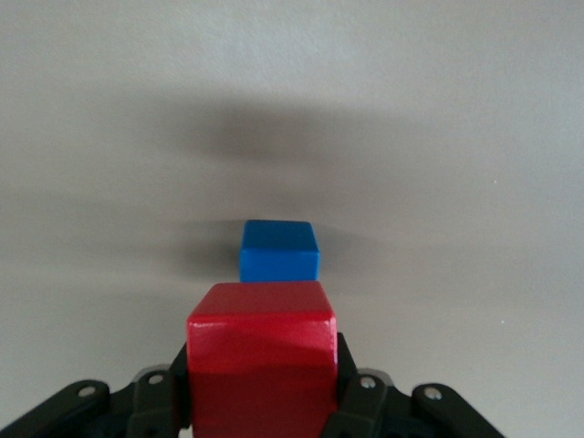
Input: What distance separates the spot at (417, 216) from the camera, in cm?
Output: About 26.6 cm.
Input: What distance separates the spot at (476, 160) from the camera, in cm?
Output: About 25.2 cm.
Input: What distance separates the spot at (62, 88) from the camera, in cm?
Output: About 21.7 cm.
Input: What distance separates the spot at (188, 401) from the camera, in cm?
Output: About 12.9 cm.
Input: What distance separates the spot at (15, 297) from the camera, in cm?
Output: About 26.8 cm.
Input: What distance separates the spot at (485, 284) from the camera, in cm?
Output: About 29.2 cm.
